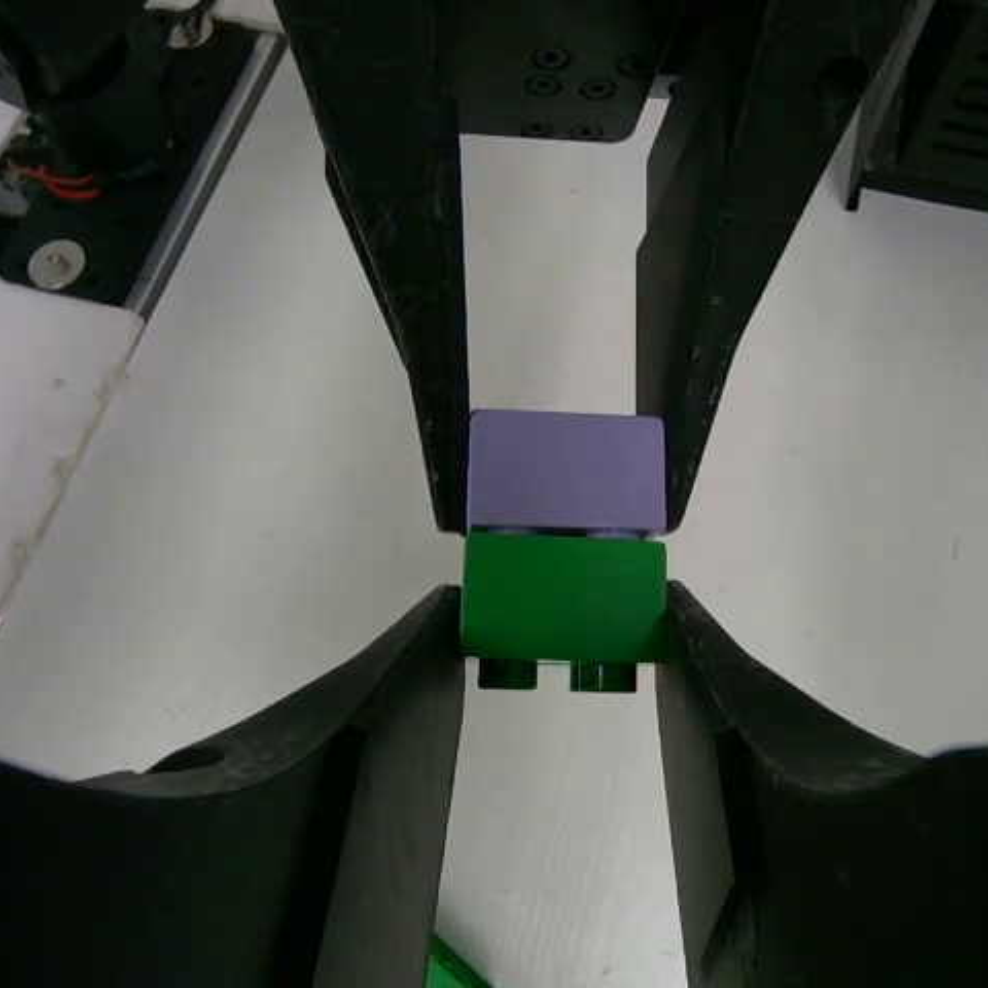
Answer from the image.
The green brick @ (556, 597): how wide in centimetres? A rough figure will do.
2 cm.

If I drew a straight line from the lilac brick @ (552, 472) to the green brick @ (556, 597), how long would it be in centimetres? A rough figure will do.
2 cm.

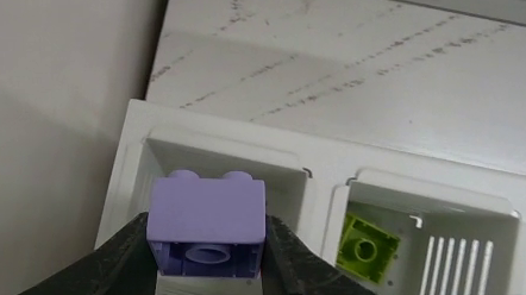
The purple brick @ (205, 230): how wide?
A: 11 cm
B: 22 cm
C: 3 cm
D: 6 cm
C

